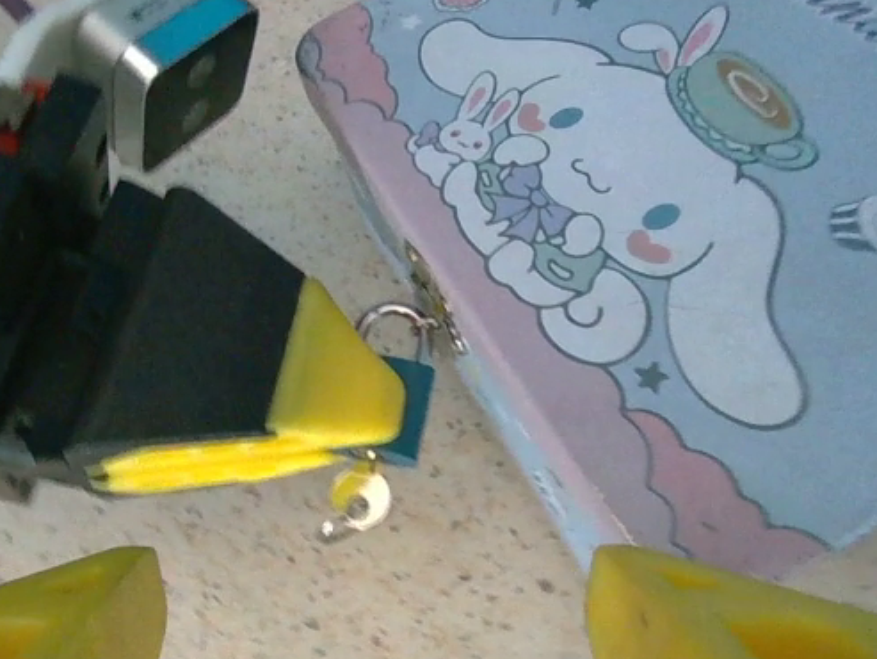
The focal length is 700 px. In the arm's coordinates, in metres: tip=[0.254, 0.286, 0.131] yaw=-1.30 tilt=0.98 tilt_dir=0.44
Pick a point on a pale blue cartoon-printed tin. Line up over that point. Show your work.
Pale blue cartoon-printed tin: pixel (646, 209)
Going straight down, the gripper lands at: (475, 644)
Offset right in the image ≈ 0.054 m
Offset up in the image ≈ 0.082 m
Image right, in the arm's axes = (cos(yaw), sin(yaw)) = (cos(-1.30), sin(-1.30)) = (0.267, -0.964)
Image up, in the arm's axes = (-sin(yaw), cos(yaw)) = (0.964, 0.267)
Move = offset right · image right + offset up · image up = 0.054 · (0.267, -0.964) + 0.082 · (0.964, 0.267) = (0.093, -0.030) m
New position = tip + move = (0.254, 0.286) + (0.093, -0.030) = (0.347, 0.256) m
Distance to move = √(0.093² + (-0.030)²) = 0.098 m
Lined up already (within 0.02 m)? 0.098 ≥ 0.02, so no
